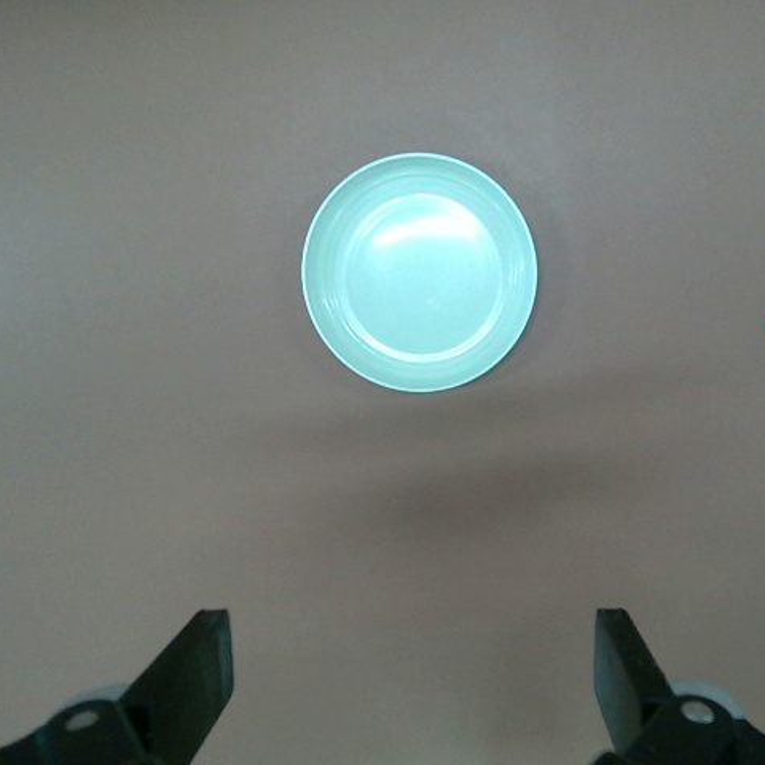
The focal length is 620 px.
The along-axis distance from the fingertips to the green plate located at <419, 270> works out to 384 mm.
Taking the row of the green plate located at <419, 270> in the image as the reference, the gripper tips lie below it.
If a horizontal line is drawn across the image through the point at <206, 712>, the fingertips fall above it.
